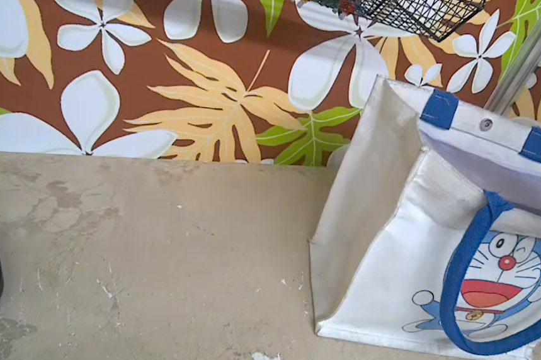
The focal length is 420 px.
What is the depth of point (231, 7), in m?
0.523
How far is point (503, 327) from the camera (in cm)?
49.8
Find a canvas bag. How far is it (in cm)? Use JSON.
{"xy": [468, 219], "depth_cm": 37.8}
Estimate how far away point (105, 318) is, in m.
0.400
